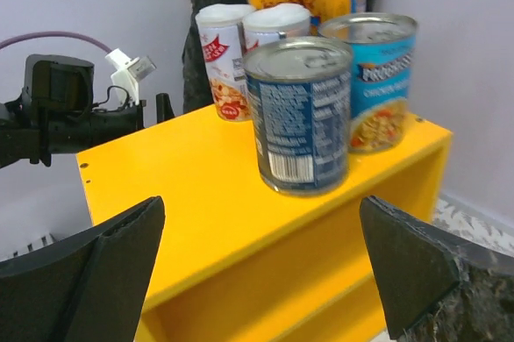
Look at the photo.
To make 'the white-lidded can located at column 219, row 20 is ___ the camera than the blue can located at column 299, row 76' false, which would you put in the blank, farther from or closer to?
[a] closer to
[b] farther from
[a] closer to
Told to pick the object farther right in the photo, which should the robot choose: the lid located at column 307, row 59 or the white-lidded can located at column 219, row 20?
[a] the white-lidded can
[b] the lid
[b] the lid
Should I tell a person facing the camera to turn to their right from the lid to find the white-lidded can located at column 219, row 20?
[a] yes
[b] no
[a] yes
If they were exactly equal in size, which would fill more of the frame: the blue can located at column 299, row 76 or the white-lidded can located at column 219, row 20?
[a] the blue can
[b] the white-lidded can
[a] the blue can
